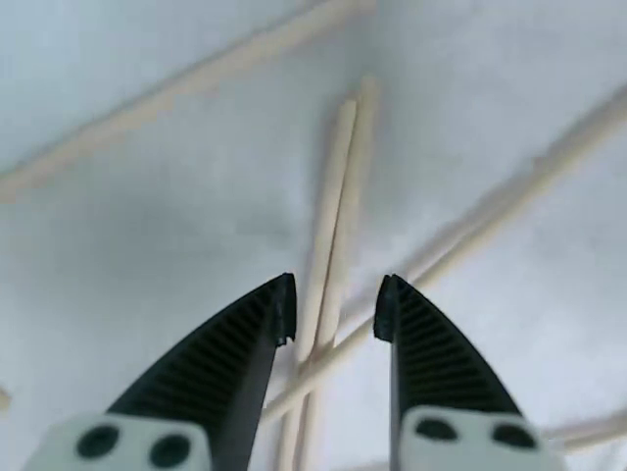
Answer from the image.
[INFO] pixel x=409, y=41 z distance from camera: 5 inches.
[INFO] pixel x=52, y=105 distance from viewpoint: 5 inches.
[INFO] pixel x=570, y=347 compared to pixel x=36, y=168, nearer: Pixel x=36, y=168.
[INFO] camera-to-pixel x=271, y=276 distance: 6 inches.
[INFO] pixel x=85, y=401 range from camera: 6 inches.
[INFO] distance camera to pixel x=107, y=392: 6 inches.
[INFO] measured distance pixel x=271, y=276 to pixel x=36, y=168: 3 inches.
